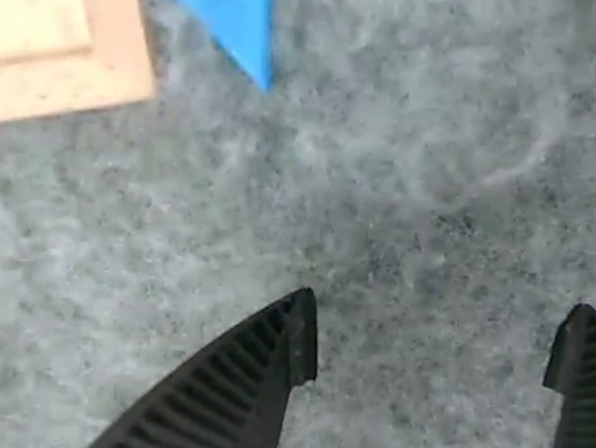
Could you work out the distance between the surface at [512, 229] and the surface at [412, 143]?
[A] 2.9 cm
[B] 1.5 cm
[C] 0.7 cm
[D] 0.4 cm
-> [A]
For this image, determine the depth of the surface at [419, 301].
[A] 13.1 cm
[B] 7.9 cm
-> [A]
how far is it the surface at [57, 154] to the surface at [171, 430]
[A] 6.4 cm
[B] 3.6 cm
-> [A]
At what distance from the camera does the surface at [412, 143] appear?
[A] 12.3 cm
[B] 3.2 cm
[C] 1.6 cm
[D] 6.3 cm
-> [A]
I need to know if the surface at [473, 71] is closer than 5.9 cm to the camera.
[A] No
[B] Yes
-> [A]
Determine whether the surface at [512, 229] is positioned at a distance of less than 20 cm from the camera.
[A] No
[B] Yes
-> [B]
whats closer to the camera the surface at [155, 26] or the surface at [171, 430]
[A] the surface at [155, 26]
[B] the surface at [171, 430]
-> [B]
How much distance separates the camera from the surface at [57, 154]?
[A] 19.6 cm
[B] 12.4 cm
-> [B]
